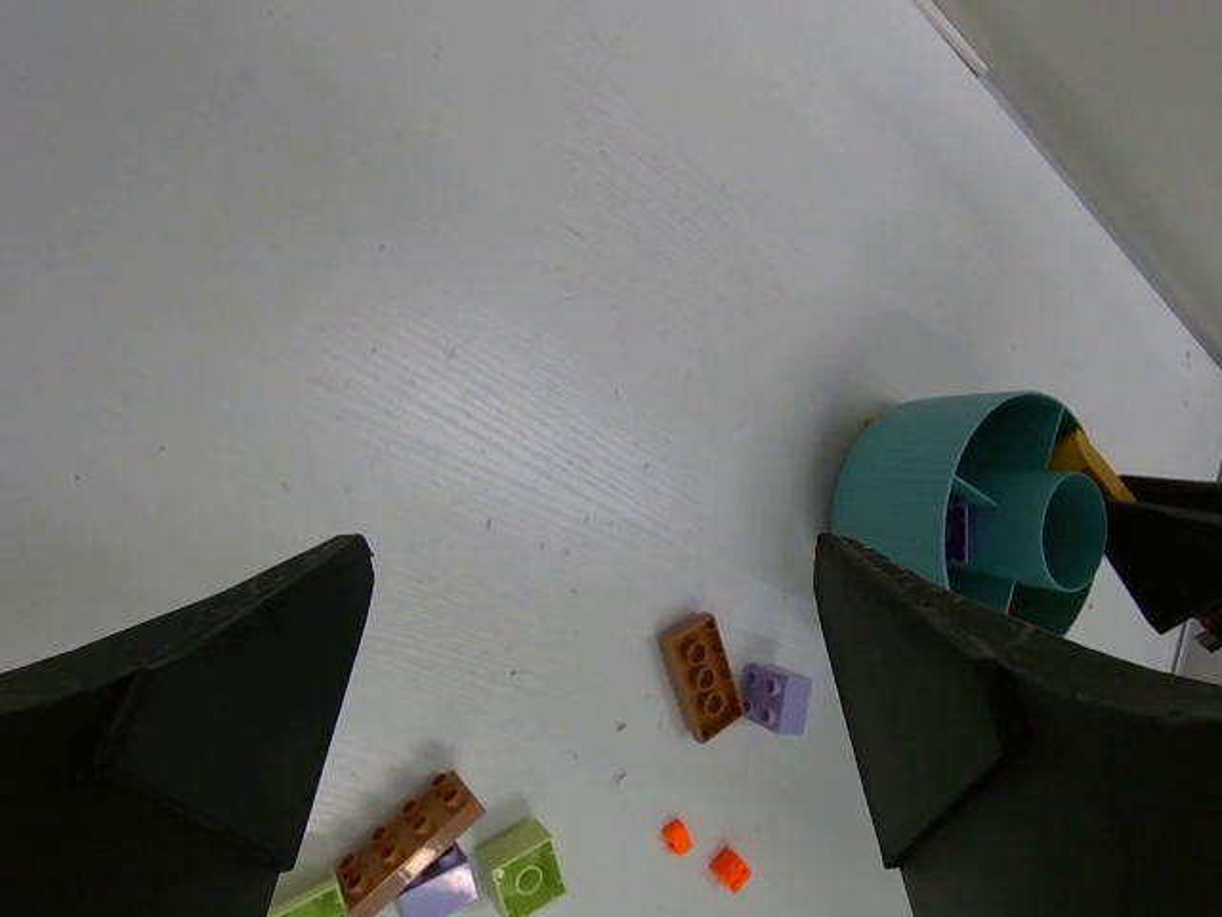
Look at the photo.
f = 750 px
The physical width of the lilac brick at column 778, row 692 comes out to 3.5 cm.
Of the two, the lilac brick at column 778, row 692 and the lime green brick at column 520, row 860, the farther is the lilac brick.
